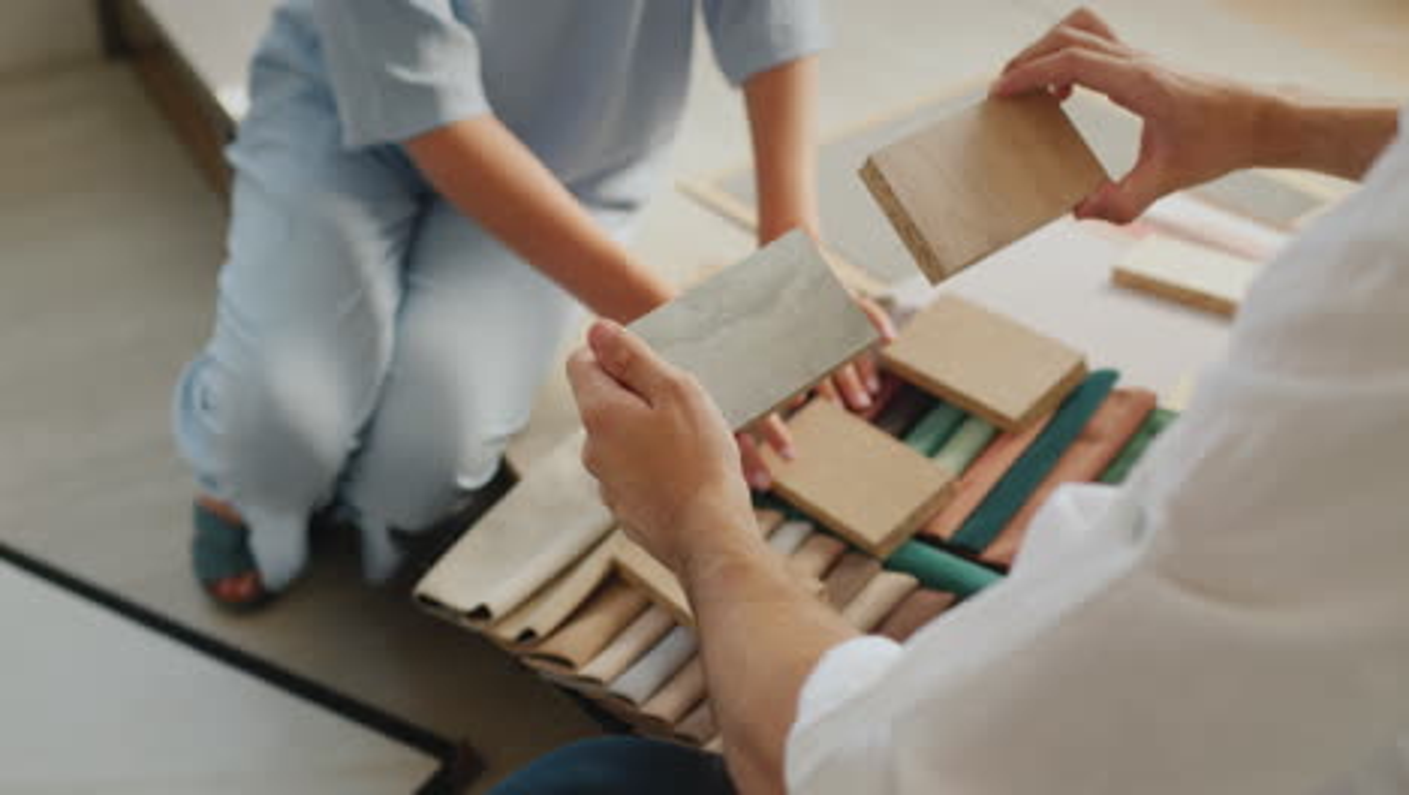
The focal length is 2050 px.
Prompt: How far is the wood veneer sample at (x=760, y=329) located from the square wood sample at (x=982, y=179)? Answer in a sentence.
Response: The distance separating the wood veneer sample at (x=760, y=329) and the square wood sample at (x=982, y=179) is roughly 0.16 metres.

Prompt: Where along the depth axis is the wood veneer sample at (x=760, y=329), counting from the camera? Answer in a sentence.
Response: The distance between the camera and the wood veneer sample at (x=760, y=329) comes out to 1.19 metres.

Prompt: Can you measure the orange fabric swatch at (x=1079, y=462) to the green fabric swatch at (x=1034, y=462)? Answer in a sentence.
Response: The estimated distance from the green fabric swatch at (x=1034, y=462) to the orange fabric swatch at (x=1079, y=462) is 0.03 metres.

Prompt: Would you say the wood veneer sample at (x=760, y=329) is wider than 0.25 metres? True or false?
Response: false

